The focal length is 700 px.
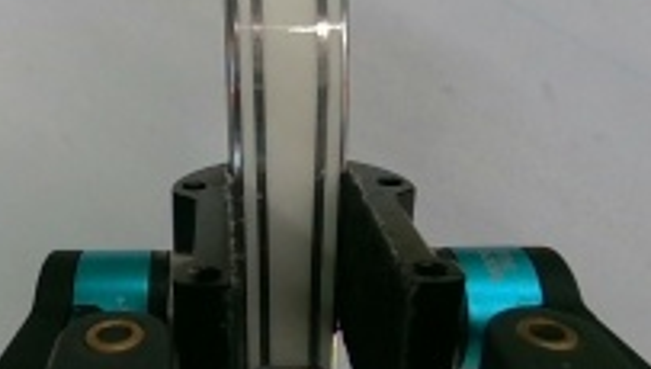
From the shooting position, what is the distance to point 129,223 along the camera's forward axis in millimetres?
165

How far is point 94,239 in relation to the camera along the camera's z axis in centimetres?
16.4

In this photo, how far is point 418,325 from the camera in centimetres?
7.7

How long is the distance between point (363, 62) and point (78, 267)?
11.2 centimetres

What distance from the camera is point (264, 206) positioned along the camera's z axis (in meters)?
0.095

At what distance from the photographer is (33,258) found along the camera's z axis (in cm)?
16.2

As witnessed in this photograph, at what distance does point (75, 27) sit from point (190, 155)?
1.91 inches

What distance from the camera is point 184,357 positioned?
0.246ft

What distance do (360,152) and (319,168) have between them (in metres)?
0.078

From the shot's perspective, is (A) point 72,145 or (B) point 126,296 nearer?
(B) point 126,296

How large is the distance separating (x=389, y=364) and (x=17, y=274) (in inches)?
4.48

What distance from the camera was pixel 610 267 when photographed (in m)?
0.168

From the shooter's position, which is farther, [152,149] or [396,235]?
[152,149]

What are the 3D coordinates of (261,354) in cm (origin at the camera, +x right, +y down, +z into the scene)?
(-0.9, 2.4, 9.7)

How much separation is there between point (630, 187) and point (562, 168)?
15 mm

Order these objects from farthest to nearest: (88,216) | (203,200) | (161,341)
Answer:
(88,216)
(203,200)
(161,341)

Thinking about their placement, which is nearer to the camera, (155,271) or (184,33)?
(155,271)

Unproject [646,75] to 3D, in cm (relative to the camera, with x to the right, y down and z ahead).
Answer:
(7.5, -2.6, 18.1)

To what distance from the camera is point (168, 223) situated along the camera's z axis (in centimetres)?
16.6

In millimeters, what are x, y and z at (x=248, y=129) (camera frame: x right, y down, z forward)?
(-11, -7, 93)

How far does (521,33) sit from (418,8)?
0.084 ft

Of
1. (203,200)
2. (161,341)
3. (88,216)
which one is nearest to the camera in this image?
(161,341)

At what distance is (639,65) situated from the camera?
181 mm
